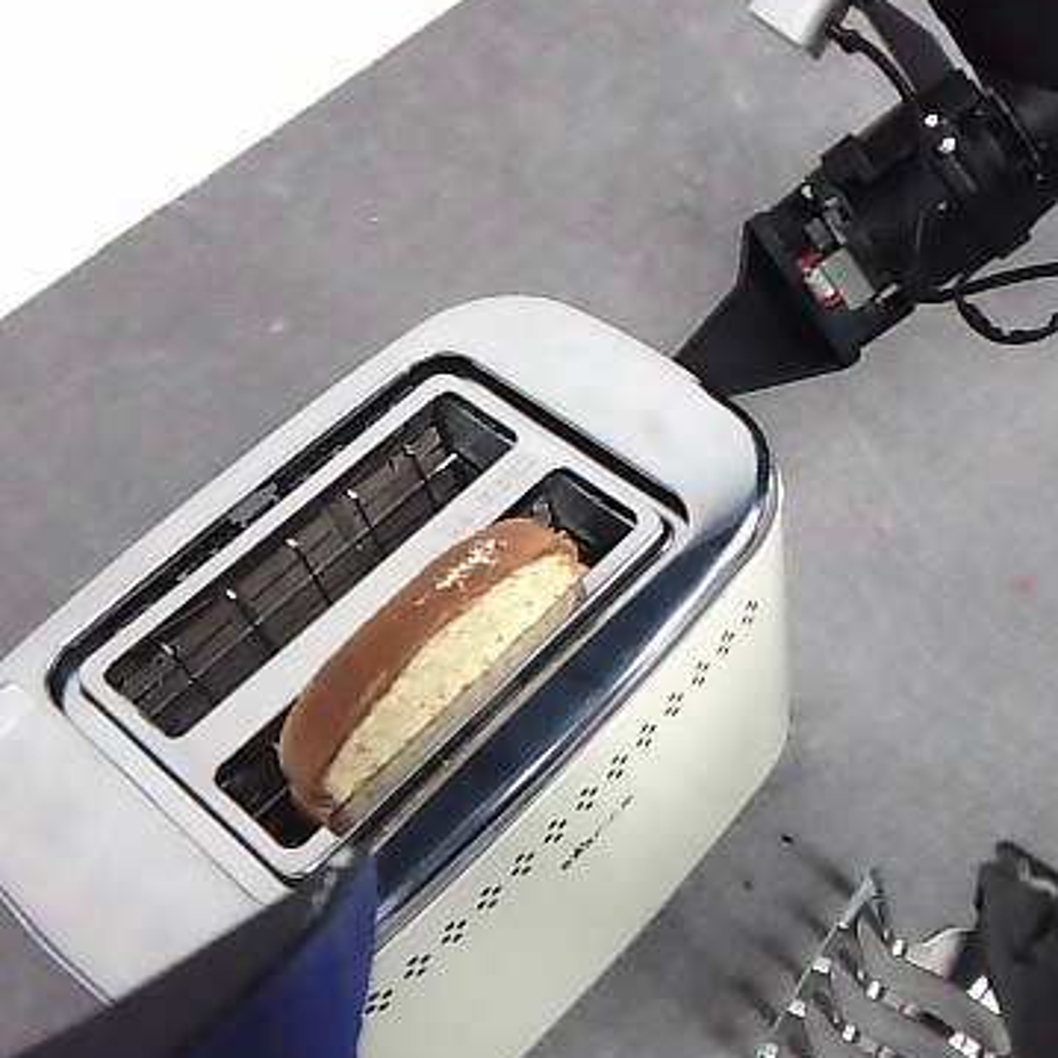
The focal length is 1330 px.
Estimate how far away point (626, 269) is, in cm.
72.0
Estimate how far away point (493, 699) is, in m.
0.375
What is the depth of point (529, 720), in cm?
37.3
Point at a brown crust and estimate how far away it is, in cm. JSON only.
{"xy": [343, 694], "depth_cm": 33.7}
